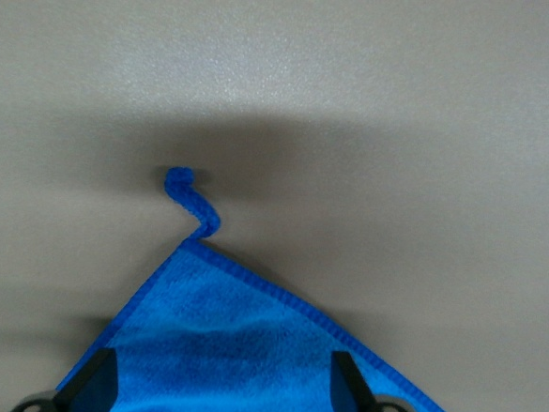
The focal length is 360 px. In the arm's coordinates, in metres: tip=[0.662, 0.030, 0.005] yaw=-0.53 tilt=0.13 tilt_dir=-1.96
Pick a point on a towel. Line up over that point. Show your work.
Towel: pixel (224, 352)
Where the gripper would land: (227, 357)
Gap right in the picture ≈ -0.001 m
Gap up in the picture ≈ 0.002 m
Picture right, in the arm's axes = (cos(yaw), sin(yaw)) = (cos(-0.53), sin(-0.53)) = (0.863, -0.506)
Picture up, in the arm's axes = (-sin(yaw), cos(yaw)) = (0.506, 0.863)
Move = gap right × picture right + gap up × picture up = -0.001 × (0.863, -0.506) + 0.002 × (0.506, 0.863) = (0.000, 0.002) m
Target = tip + move = (0.662, 0.030) + (0.000, 0.002) = (0.662, 0.032) m
Distance to move = √(0.000² + 0.002²) = 0.002 m
Already lined up (within 0.02 m)? 0.002 < 0.02, so yes
